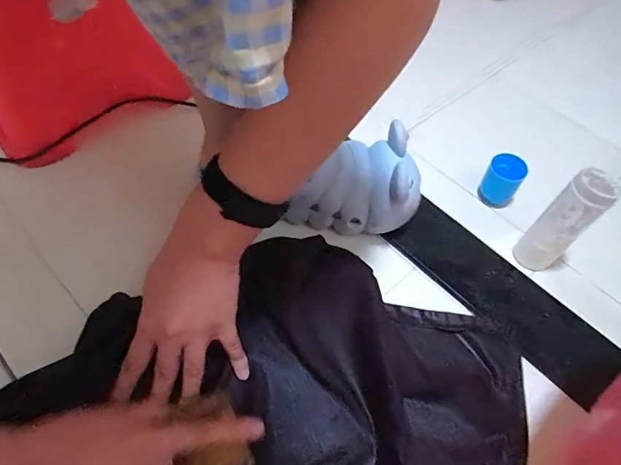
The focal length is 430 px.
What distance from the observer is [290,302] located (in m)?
0.426

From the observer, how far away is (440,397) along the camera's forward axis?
1.289ft

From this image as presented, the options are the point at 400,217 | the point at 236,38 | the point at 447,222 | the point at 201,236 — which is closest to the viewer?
the point at 236,38

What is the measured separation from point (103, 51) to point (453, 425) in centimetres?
54.4

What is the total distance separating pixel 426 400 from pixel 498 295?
0.490ft

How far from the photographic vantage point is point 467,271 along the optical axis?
475 millimetres

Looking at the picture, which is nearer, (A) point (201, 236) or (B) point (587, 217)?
(A) point (201, 236)

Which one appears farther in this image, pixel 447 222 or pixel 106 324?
pixel 447 222

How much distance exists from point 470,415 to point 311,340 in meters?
0.166

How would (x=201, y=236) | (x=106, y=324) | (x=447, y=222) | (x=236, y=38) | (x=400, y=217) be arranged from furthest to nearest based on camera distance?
(x=447, y=222) → (x=400, y=217) → (x=106, y=324) → (x=201, y=236) → (x=236, y=38)

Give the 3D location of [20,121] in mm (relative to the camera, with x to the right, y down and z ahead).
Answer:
(-340, -128, 528)

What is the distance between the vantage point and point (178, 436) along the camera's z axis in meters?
0.318

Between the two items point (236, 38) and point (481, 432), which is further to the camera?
point (481, 432)

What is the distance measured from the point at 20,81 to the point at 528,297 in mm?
623

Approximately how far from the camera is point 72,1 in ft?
1.577

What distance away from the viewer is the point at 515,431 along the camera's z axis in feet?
1.233

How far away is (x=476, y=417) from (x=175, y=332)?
0.285 meters

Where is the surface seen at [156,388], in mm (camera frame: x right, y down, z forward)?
(-132, 136, 364)

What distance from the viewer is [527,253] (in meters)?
0.584

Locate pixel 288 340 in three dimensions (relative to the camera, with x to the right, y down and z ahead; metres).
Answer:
(-0.020, 0.107, 0.413)

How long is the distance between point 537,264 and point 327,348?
1.122 feet

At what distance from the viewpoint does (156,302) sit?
0.352 m

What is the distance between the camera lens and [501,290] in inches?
18.23
